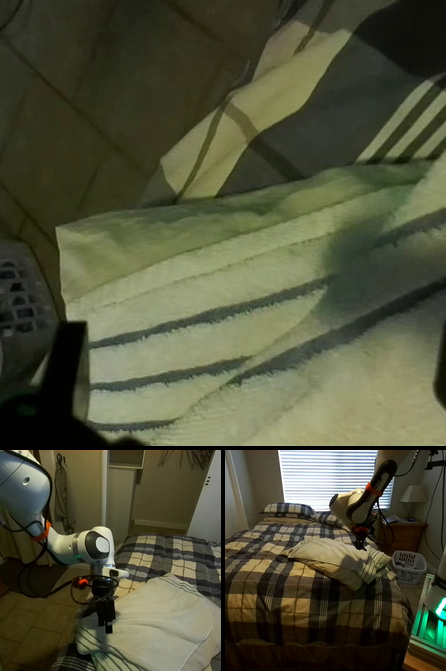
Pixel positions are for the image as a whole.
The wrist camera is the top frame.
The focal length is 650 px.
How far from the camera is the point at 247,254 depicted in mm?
310

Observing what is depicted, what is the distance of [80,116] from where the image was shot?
143.3 centimetres

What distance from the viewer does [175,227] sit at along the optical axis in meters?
0.348

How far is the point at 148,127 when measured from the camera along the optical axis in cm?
132.3

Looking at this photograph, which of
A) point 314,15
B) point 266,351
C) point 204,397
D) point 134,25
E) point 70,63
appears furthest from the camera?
point 70,63

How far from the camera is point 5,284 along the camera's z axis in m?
1.436

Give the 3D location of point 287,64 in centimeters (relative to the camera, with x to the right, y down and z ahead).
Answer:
(3.7, -9.5, 40.6)

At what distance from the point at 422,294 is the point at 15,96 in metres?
1.481

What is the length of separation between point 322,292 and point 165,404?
0.353ft

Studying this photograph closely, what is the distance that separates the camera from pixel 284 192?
0.324 m

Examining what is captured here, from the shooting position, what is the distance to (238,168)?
39.0 cm

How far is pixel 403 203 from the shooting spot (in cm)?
27.7

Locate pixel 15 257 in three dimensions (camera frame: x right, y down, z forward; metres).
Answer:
(-0.496, 0.082, 1.507)

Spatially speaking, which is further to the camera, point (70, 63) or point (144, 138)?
point (70, 63)

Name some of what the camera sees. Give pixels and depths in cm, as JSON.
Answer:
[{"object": "striped cloth", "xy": [335, 414], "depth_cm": 26.1}]

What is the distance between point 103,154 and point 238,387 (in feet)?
3.805

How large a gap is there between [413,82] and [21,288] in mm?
1288

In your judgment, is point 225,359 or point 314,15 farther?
point 314,15
